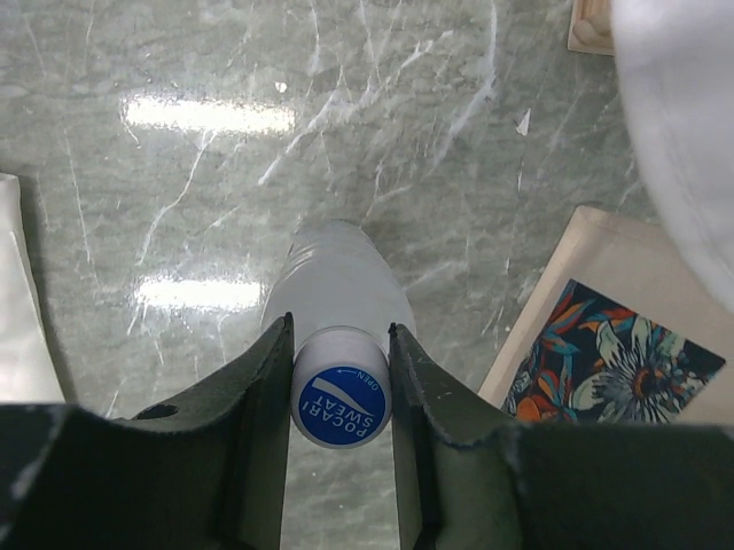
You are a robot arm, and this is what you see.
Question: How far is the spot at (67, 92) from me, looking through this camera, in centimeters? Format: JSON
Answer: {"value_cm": 28.4}

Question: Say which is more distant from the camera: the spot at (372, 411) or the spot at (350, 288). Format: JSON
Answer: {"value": "spot at (350, 288)"}

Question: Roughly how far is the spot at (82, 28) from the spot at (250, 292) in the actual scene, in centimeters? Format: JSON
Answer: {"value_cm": 19.9}

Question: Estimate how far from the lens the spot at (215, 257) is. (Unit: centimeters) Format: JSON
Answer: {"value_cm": 32.6}

